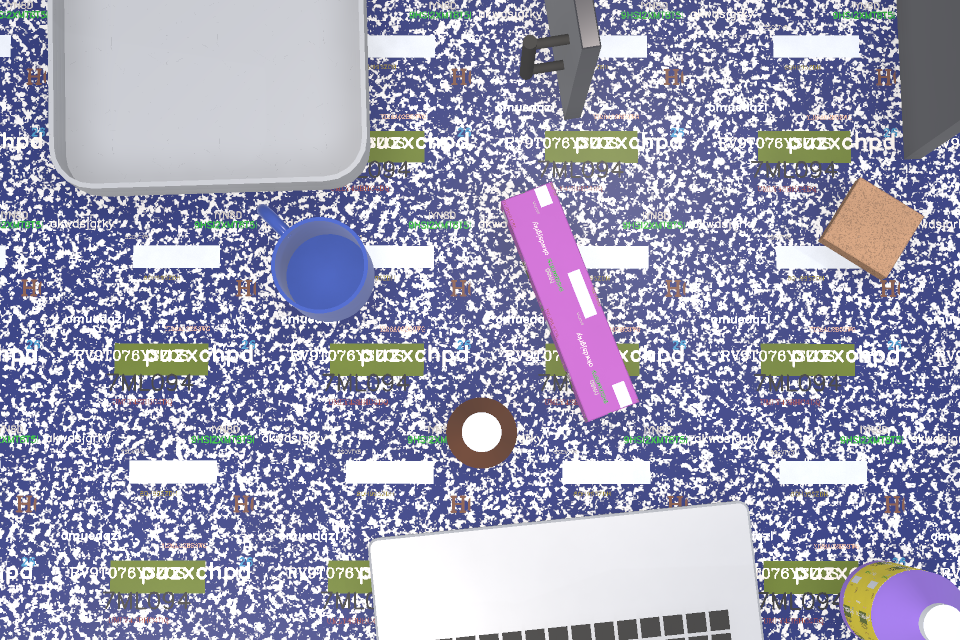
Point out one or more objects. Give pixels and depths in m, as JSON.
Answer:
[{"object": "box", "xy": [568, 302], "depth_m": 1.350}, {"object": "mug", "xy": [320, 266], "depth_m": 1.388}]

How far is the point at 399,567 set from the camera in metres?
1.36

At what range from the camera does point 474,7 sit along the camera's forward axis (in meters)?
1.41

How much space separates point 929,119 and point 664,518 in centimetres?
38.7

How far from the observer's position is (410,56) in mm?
1407

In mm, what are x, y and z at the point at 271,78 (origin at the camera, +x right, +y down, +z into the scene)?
(-177, -206, 1402)

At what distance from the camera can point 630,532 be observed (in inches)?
53.60

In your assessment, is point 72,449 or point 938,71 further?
point 72,449

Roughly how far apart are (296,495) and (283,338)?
0.433 ft

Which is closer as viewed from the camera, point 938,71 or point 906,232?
point 938,71

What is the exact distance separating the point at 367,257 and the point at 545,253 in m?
0.15

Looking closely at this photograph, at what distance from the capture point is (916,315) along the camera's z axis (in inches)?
54.66

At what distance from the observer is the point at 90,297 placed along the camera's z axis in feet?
4.56

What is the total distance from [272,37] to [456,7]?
0.16 metres

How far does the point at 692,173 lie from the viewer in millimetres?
1398

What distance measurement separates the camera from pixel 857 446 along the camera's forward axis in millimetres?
1379

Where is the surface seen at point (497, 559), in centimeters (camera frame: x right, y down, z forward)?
(1.4, 19.8, 136.0)
